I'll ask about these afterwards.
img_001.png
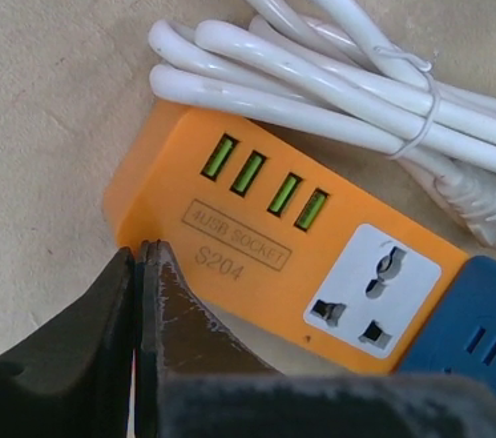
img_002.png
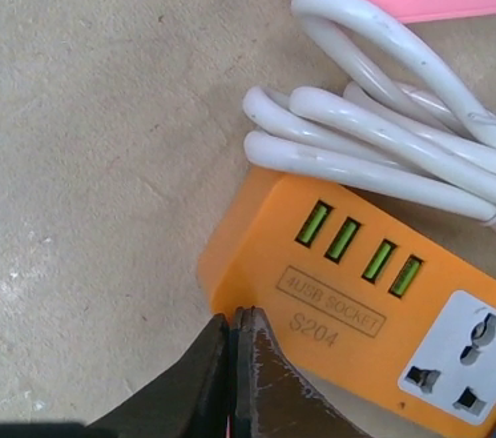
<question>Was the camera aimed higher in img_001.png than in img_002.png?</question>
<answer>no</answer>
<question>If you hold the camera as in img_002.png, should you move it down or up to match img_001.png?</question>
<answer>down</answer>
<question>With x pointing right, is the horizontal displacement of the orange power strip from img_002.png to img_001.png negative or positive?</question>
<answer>negative</answer>
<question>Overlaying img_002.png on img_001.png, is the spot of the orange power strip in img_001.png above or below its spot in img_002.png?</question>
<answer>above</answer>
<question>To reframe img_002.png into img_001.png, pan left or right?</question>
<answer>right</answer>
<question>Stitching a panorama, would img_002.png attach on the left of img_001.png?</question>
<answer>yes</answer>
